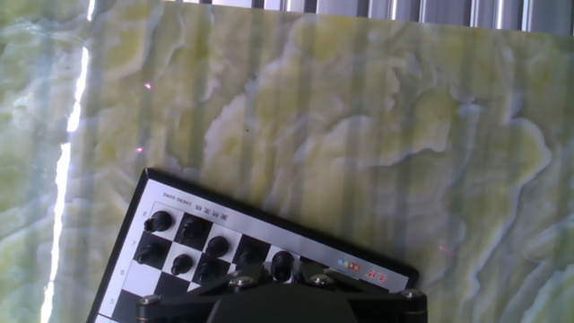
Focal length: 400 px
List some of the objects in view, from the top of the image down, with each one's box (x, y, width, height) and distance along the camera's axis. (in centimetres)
1. black and white chessboard: [88, 169, 330, 154], 27.9 cm
2. black chess piece: [144, 211, 28, 21], 27.3 cm
3. black chess piece: [181, 219, 24, 21], 27.7 cm
4. black chess piece: [205, 236, 25, 22], 27.5 cm
5. black chess piece: [136, 243, 27, 21], 27.8 cm
6. black chess piece: [237, 248, 28, 22], 27.7 cm
7. black chess piece: [171, 254, 22, 21], 27.3 cm
8. black chess piece: [197, 261, 23, 23], 27.5 cm

